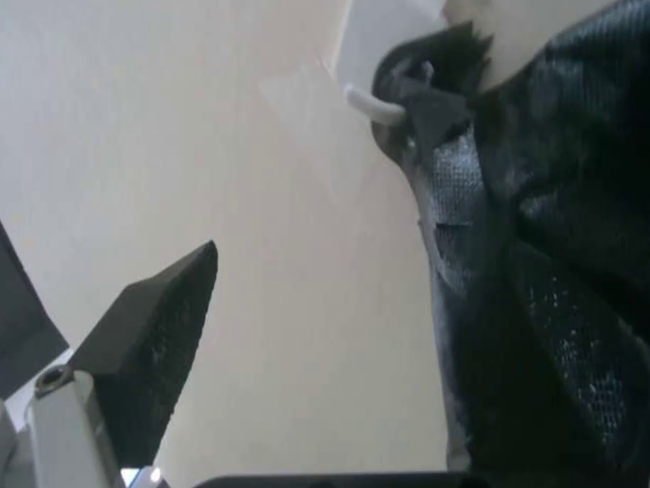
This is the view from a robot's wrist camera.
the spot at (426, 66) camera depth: 13.5 cm
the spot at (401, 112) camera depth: 13.3 cm
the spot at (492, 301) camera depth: 12.2 cm
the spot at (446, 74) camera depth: 13.5 cm
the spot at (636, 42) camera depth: 9.2 cm
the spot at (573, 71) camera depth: 10.3 cm
